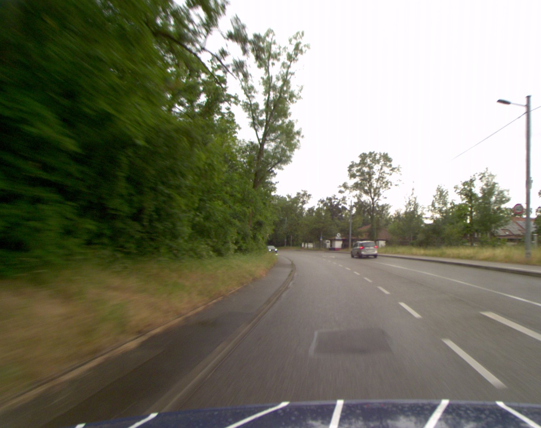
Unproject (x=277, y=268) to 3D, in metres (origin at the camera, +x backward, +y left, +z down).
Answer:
(-19.01, -0.65, 3.34)

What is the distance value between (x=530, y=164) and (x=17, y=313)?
20065 millimetres

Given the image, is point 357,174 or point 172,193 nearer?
point 172,193

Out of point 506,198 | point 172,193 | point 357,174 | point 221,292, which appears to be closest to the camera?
point 221,292

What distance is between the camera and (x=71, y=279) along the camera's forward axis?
6.23 meters

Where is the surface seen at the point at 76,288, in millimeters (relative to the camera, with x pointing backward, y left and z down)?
(-6067, 3129, 1298)

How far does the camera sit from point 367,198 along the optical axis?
51.8 meters

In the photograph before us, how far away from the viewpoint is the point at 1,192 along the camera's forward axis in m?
5.50

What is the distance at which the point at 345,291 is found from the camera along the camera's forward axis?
10377 mm

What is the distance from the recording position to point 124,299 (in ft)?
21.5

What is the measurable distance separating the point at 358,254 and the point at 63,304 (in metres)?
25.4

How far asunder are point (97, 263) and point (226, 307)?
2.86 meters

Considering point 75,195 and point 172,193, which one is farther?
point 172,193

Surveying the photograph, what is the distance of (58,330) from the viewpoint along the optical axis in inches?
185

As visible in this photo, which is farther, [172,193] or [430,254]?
[430,254]

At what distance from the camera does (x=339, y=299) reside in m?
8.73

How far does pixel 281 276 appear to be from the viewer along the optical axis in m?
15.1

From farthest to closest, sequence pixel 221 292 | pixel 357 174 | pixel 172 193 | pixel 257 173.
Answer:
pixel 357 174
pixel 257 173
pixel 172 193
pixel 221 292

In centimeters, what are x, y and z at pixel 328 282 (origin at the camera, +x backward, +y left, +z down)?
(-1305, -259, 295)

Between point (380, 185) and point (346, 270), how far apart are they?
3445 cm

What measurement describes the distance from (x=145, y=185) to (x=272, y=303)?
4187 millimetres

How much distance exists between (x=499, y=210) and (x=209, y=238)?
84.7ft

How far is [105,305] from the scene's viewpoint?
570 centimetres
